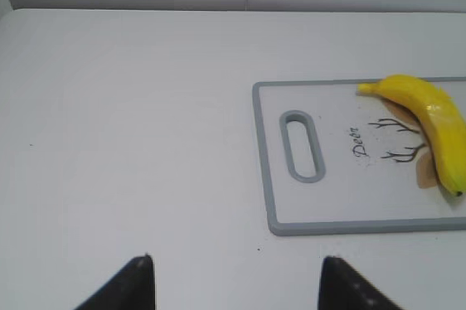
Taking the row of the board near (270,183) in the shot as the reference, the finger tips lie below it.
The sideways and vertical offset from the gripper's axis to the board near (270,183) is 0.039 m right and 0.081 m down.
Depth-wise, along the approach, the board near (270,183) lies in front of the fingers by 0.298 m.
